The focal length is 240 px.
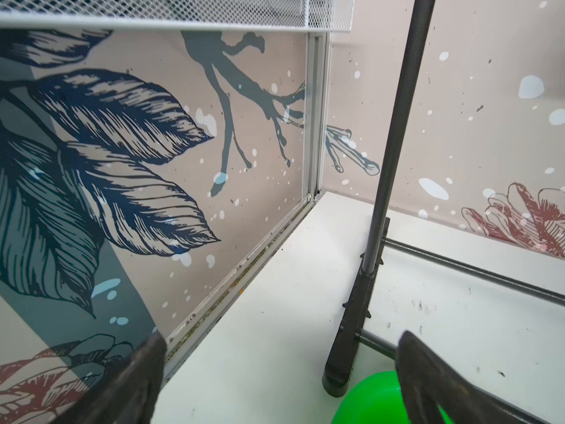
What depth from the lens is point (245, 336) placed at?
315 mm

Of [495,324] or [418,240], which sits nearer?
[495,324]

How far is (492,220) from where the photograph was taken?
0.479 metres

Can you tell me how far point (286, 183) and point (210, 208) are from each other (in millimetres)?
231

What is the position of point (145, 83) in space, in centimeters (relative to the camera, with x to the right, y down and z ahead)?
(-14.1, -12.4, 24.1)

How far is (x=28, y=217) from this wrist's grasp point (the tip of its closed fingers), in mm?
233

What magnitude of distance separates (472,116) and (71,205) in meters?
0.592

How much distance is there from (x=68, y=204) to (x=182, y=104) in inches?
6.03

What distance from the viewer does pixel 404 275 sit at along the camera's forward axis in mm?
391

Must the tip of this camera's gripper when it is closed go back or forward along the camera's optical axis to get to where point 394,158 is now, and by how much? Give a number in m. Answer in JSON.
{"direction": "forward", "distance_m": 0.168}

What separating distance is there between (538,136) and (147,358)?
58.6 cm

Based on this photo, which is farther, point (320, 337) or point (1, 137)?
point (320, 337)

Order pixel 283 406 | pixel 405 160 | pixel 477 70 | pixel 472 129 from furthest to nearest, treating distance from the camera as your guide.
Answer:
1. pixel 405 160
2. pixel 472 129
3. pixel 477 70
4. pixel 283 406

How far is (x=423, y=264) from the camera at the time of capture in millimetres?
406

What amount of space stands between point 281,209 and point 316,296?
25.2 centimetres

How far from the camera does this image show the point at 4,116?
0.546 ft

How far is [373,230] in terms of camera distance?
1.037 ft

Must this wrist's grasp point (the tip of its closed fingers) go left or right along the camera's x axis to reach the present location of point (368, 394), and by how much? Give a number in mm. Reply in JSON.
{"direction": "right", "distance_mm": 65}

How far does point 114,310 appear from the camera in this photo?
27.8cm

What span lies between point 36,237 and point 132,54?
0.176 meters

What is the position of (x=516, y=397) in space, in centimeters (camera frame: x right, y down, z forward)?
(25.0, 18.6, 26.2)

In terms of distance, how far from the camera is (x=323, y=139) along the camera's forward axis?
1.904 feet

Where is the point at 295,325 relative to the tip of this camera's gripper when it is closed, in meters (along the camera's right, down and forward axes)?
(0.018, 0.095, 0.231)

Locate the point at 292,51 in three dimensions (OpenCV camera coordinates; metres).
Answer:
(0.019, -0.279, 0.439)

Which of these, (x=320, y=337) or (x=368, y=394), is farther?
(x=320, y=337)

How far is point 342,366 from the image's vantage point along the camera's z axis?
0.263 meters

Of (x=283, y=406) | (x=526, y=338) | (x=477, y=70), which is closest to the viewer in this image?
(x=283, y=406)
